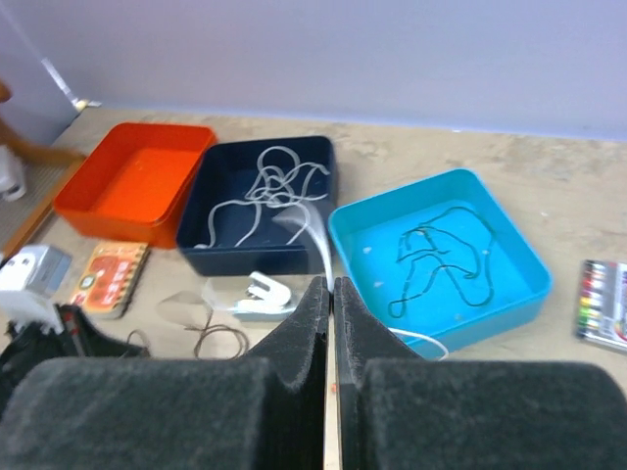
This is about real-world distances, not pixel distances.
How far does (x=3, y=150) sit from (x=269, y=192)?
45.1cm

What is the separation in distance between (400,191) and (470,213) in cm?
9.9

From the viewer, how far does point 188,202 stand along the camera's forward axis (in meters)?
0.550

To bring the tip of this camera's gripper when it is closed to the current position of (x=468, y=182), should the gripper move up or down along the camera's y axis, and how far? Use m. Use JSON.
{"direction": "up", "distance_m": 0.081}

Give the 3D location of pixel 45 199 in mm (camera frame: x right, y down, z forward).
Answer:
(-404, -54, 661)

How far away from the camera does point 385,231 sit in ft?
1.741

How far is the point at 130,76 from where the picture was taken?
76.5cm

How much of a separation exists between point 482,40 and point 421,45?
0.247 feet

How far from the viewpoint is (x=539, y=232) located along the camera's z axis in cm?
49.2

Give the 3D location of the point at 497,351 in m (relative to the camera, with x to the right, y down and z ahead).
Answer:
(0.187, 0.118, 0.420)

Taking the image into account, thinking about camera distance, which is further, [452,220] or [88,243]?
[88,243]

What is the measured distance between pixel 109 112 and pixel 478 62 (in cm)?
66.2

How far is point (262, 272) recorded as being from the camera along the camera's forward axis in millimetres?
525

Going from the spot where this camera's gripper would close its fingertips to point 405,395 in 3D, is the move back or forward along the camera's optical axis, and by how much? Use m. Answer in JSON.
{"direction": "back", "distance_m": 0.117}

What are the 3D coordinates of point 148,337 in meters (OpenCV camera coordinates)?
(-0.194, 0.121, 0.509)

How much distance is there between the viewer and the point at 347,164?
2.031 ft

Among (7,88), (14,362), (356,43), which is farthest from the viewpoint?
(7,88)

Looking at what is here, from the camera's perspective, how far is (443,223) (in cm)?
52.2

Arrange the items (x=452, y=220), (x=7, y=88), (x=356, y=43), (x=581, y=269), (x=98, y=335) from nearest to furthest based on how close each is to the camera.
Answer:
(x=98, y=335), (x=581, y=269), (x=452, y=220), (x=356, y=43), (x=7, y=88)

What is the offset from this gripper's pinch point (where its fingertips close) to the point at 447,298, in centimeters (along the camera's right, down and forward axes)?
(14.2, 5.2, 31.3)

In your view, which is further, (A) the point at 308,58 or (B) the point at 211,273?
(A) the point at 308,58

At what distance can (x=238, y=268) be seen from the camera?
0.521 m

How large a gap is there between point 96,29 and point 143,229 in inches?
15.01

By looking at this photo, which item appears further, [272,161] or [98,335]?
[272,161]

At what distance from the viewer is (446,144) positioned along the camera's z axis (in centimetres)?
60.6

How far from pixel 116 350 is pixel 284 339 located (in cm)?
40.9

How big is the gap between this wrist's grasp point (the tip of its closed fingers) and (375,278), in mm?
354
